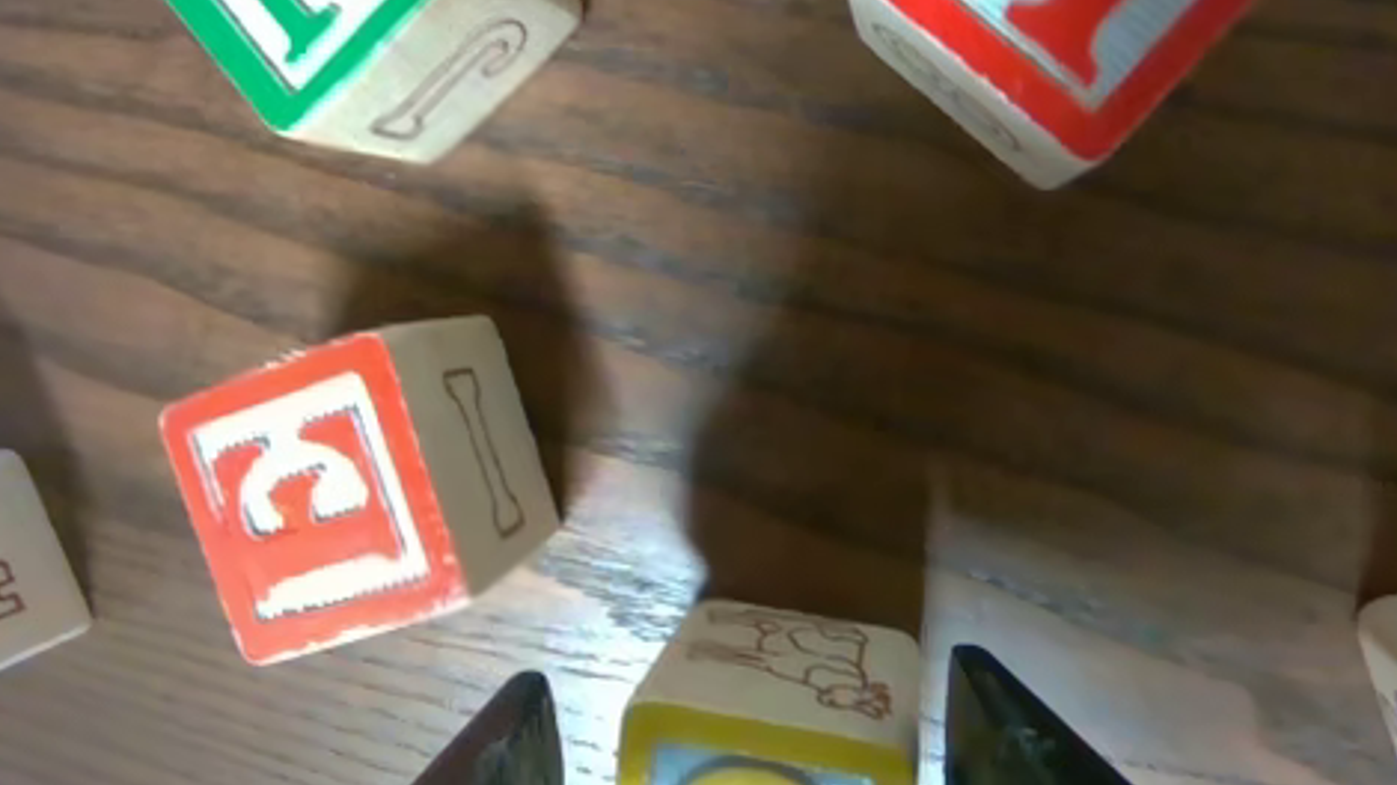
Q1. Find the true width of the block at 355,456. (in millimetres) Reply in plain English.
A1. Measured across, the block at 355,456 comes to 38 millimetres.

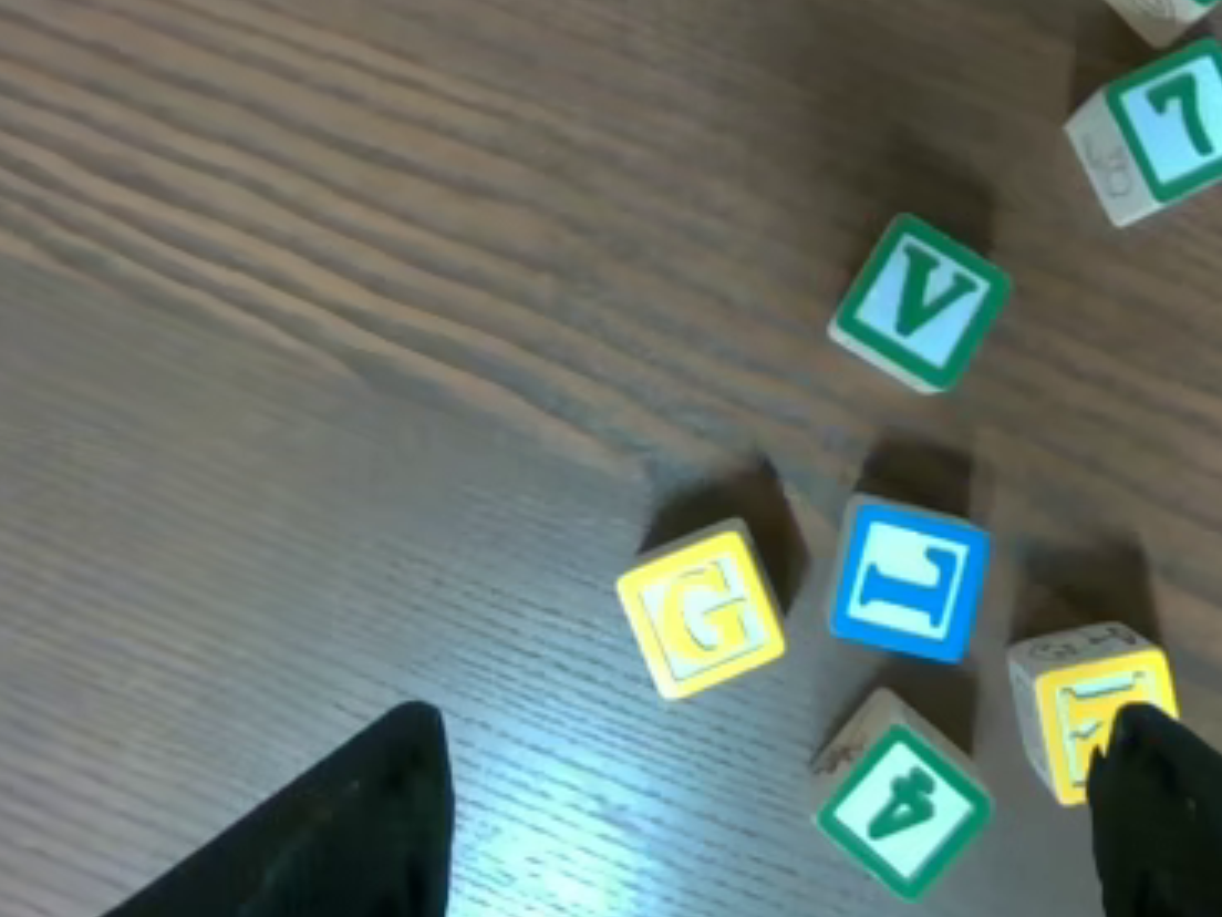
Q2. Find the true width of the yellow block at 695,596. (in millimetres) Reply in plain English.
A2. Measured across, the yellow block at 695,596 comes to 31 millimetres.

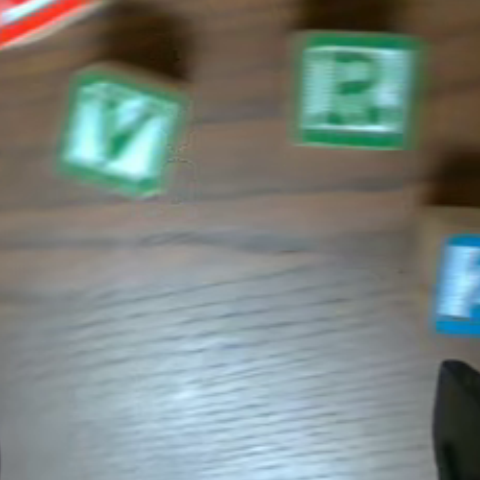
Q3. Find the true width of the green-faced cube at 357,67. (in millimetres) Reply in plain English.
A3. Measured across, the green-faced cube at 357,67 comes to 31 millimetres.

